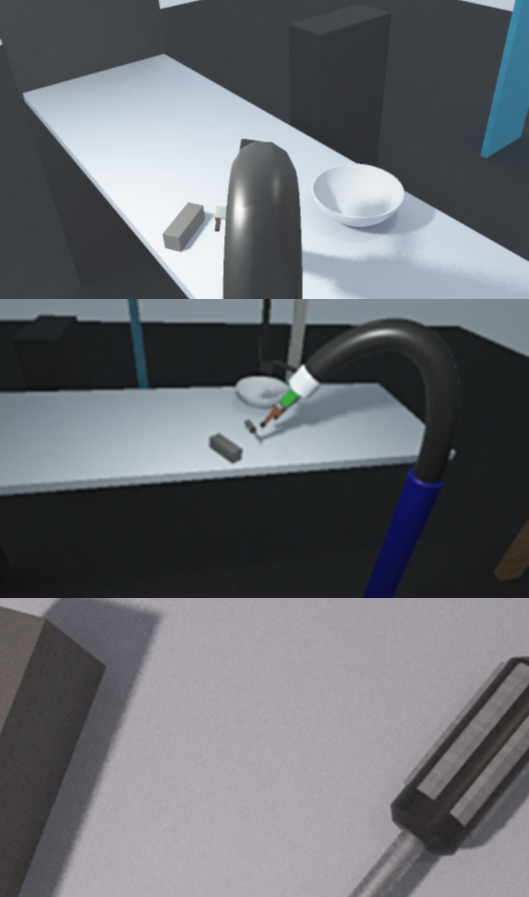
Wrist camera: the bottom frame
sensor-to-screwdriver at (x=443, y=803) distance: 7 inches
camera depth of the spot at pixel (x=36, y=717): 8 inches
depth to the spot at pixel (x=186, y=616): 9 inches
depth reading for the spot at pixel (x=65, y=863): 9 inches
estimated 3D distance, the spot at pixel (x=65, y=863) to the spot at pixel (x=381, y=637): 5 inches
